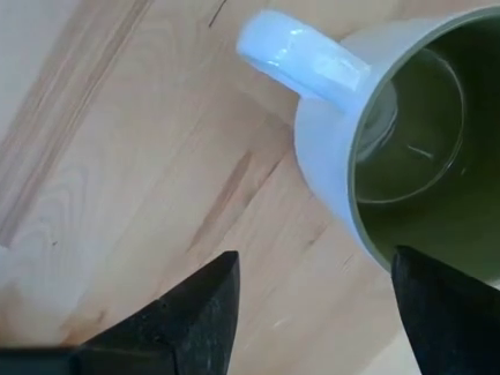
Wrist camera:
In the end effector's frame, what displacement reaches the olive-green mug at column 464, row 137 in centimeters?
8.9 cm right, 2.1 cm up, 10.4 cm forward.
